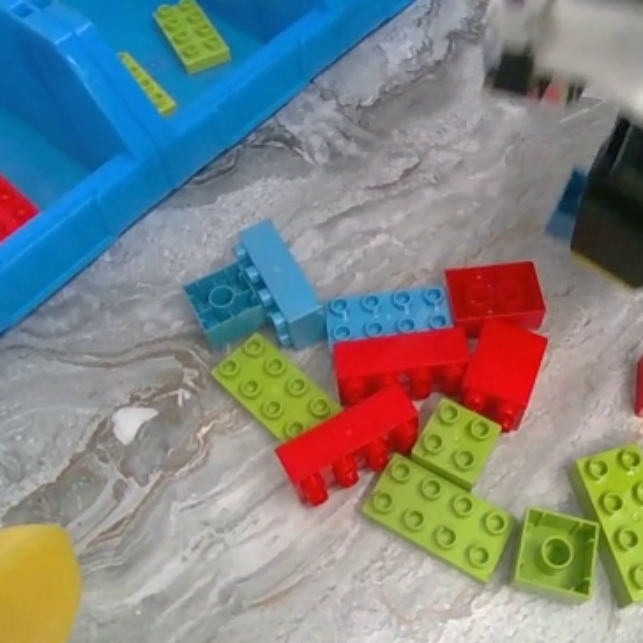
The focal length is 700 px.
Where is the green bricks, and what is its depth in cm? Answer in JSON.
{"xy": [438, 514], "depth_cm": 31.0}
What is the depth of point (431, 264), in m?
0.393
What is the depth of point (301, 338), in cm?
35.3
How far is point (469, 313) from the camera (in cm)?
35.3
